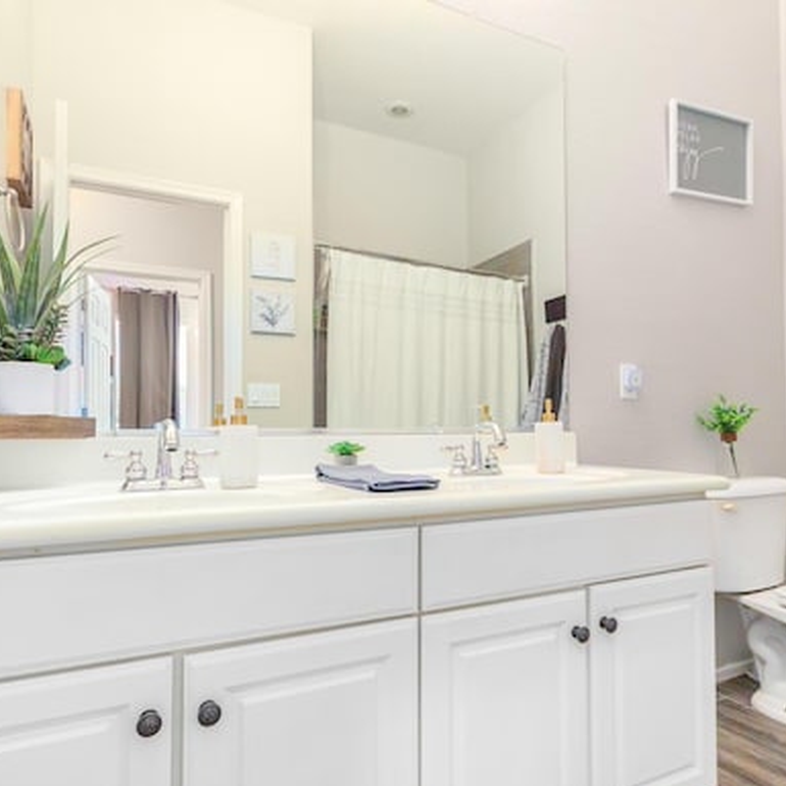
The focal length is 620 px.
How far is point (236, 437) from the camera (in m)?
1.27
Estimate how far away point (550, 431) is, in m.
1.62
